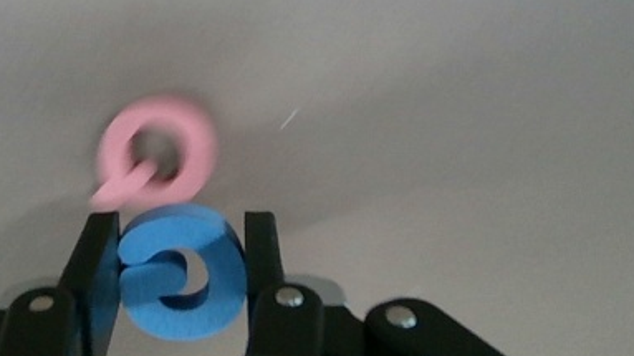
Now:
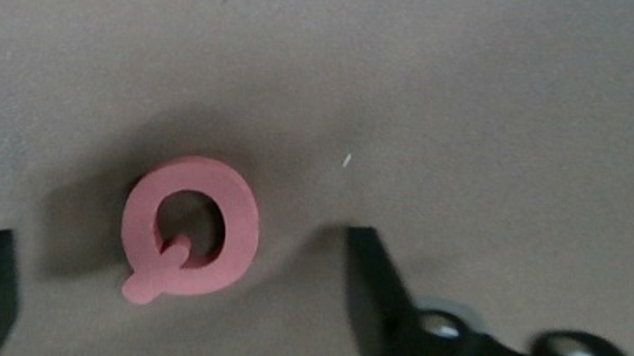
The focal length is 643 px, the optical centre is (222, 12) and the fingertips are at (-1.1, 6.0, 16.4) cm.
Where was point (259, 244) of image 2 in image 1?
[213, 170]
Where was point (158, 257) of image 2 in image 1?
[127, 175]
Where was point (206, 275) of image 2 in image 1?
[166, 191]
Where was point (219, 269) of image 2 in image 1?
[177, 187]
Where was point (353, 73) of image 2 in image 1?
[308, 48]
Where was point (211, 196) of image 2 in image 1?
[177, 132]
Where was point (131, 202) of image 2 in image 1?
[109, 132]
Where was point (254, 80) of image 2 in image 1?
[224, 43]
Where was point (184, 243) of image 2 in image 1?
[151, 165]
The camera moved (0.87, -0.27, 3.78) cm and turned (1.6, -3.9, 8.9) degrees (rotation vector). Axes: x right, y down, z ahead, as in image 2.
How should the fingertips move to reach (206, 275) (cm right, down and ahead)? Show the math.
In image 1: (166, 191)
Lens distortion: small
With the camera's turn undone = (166, 191) rotated by (-1.6, 3.9, -8.9) degrees = (239, 213)
Disparity in y = 213 − 275 = -62 px
Pixels from centre = 213 − 12 = 201 px
Depth = (focal length × move down − pixels from centre × move ahead) / disparity = (643 × (-0.27) − 201 × 3.78) / (-62) = (-173.61 − 759.78) / (-62) = -933.39 / (-62) = 15.1 cm
Right of the camera = (x − centre x) × depth / focal length = (206 − 222) × 15.1 / 643 = -0.4 cm
Down from the camera = (y − centre y) × depth / focal length = (275 − 12) × 15.1 / 643 = 6.2 cm
Offset = (right, down, depth) − fingertips = (-0.4, 6.2, 15.1) − (-1.1, 6.0, 16.4) = (0.7, 0.2, -1.3) cm
If I closed now, would that point be between the fingertips? yes
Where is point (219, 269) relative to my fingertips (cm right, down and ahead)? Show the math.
In image 1: (177, 187)
Lens distortion: small
With the camera's turn undone = (177, 187) rotated by (-1.6, 3.9, -8.9) degrees = (250, 208)
Disparity in y = 208 − 269 = -61 px
Pixels from centre = 208 − 12 = 196 px
Depth = (focal length × move down − pixels from centre × move ahead) / disparity = (643 × (-0.27) − 196 × 3.78) / (-61) = (-173.61 − 740.88) / (-61) = -914.49 / (-61) = 15.0 cm
Right of the camera = (x − centre x) × depth / focal length = (219 − 222) × 15.0 / 643 = -0.1 cm
Down from the camera = (y − centre y) × depth / focal length = (269 − 12) × 15.0 / 643 = 6.0 cm
Offset = (right, down, depth) − fingertips = (-0.1, 6.0, 15.0) − (-1.1, 6.0, 16.4) = (1.0, 0.0, -1.4) cm
If I closed now, would that point be between the fingertips? yes
